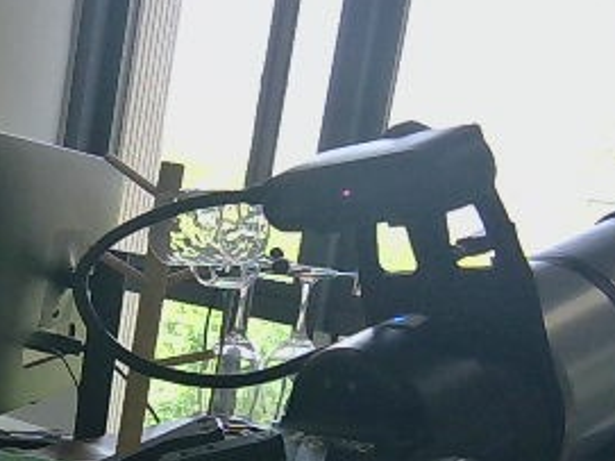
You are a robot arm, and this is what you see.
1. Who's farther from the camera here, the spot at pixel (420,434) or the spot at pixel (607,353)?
The spot at pixel (607,353), it's more distant.
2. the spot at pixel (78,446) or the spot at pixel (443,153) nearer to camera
The spot at pixel (443,153) is closer to the camera.
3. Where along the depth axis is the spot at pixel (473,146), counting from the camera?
That's 35 cm.
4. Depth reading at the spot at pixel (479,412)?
The depth is 35 cm.
